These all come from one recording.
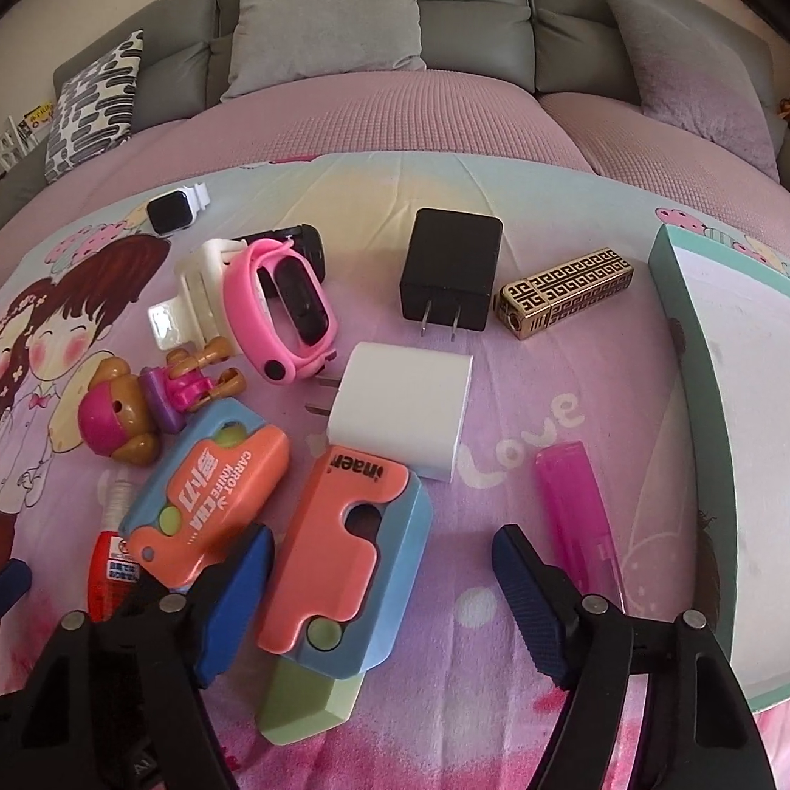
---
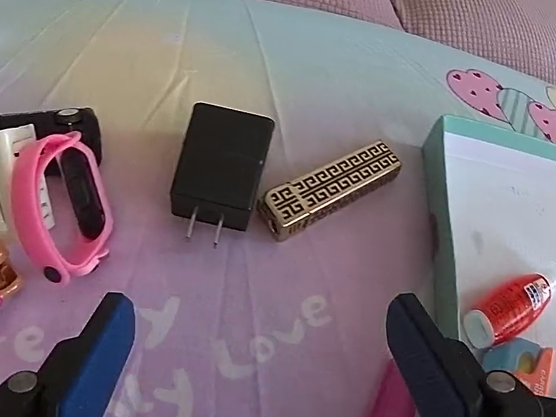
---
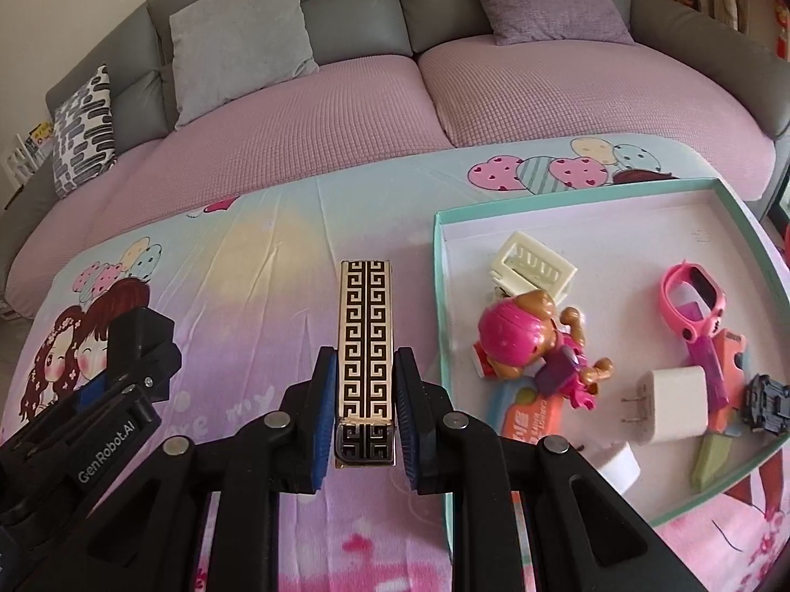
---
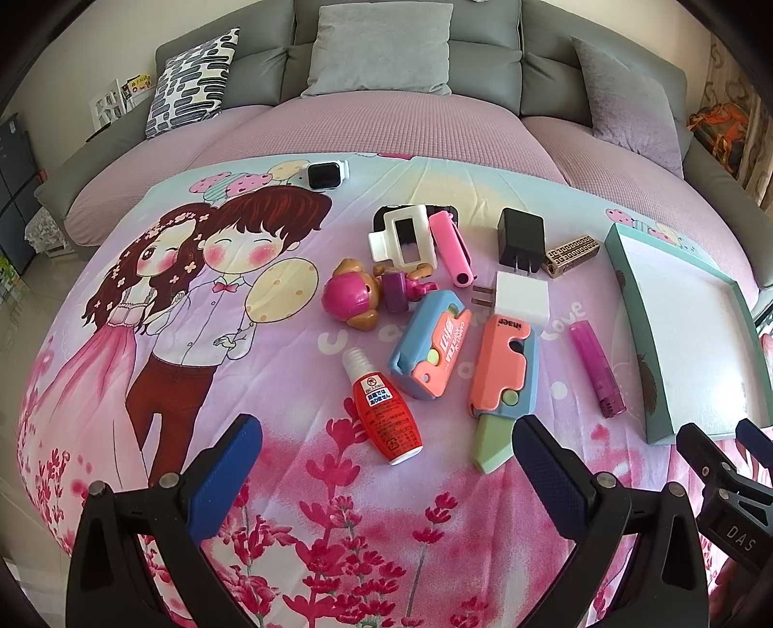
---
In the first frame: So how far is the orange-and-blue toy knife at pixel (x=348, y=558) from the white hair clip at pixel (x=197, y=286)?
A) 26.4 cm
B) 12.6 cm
B)
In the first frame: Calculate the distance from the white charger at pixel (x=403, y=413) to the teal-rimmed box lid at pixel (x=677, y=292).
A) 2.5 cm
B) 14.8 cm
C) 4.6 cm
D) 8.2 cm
B)
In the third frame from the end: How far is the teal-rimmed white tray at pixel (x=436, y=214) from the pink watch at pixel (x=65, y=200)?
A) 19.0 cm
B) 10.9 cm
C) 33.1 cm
A)
